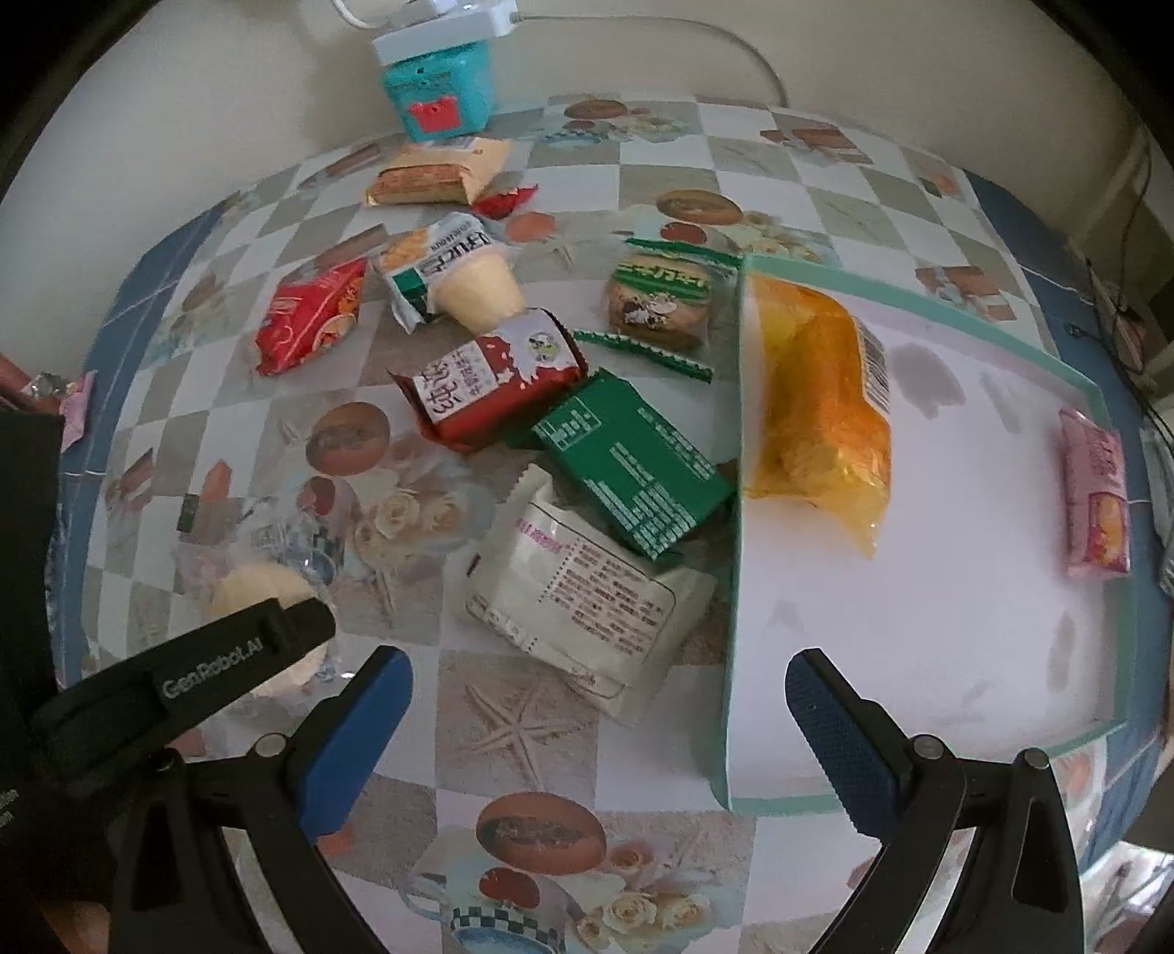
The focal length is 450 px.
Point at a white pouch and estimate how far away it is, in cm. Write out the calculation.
Position in the image: (588, 588)
Edge pixels: (491, 530), (674, 652)
Size in the image = sqrt((674 - 491)**2 + (652 - 530)**2) = 220 px
Real size ~ 8.3 cm
Distance = focal length * real size / size in the image = 450 * 8.3 / 220 = 17.0 cm
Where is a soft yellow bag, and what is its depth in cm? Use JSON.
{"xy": [822, 397], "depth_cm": 14.2}
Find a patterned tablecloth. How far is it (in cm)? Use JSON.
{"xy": [514, 727], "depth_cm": 16.1}
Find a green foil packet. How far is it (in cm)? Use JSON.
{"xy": [632, 470], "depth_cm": 15.8}
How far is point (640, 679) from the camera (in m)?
0.163
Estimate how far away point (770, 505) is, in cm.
17.5
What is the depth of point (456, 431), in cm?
16.8
